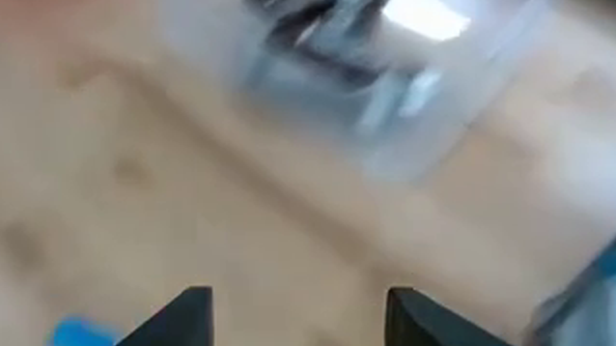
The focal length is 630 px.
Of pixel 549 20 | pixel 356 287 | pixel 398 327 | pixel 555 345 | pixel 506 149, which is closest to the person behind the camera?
pixel 398 327

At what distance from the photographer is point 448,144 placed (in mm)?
336

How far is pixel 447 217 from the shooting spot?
0.31m

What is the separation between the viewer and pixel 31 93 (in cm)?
35.7

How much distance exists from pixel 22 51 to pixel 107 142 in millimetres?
96

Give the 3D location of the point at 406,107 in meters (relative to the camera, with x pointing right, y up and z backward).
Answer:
(0.051, 0.034, -0.341)

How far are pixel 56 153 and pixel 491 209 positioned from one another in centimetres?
22.7

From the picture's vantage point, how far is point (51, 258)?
295 mm

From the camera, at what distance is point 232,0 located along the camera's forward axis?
0.40 metres

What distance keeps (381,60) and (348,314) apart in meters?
0.14

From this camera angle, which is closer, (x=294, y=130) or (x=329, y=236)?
(x=329, y=236)

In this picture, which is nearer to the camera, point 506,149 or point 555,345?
point 555,345

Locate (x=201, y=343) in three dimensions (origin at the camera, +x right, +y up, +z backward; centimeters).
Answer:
(-1.5, -2.4, -8.7)

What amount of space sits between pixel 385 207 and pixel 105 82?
0.18m

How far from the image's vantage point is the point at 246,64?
35.4 centimetres

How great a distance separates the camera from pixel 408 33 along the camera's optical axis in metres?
0.38

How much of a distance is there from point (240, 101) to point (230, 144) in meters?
0.03

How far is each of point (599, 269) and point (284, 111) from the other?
0.17m

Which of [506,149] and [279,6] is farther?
[279,6]

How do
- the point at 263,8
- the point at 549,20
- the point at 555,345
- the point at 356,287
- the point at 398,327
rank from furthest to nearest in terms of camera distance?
the point at 549,20 → the point at 263,8 → the point at 356,287 → the point at 555,345 → the point at 398,327

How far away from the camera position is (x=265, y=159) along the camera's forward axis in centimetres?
33.1

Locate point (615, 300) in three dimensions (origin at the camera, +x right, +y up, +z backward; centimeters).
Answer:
(12.3, -5.2, -25.9)

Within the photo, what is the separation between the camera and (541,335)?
10.78 inches
